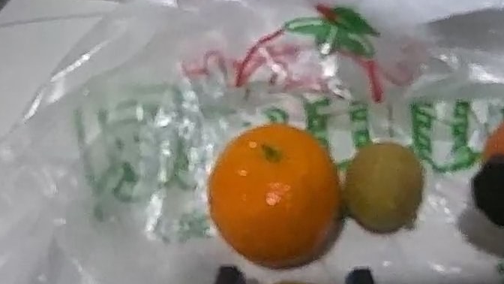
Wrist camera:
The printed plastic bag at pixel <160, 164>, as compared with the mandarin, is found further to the left in the image.
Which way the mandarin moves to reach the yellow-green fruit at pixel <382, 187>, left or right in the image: right.
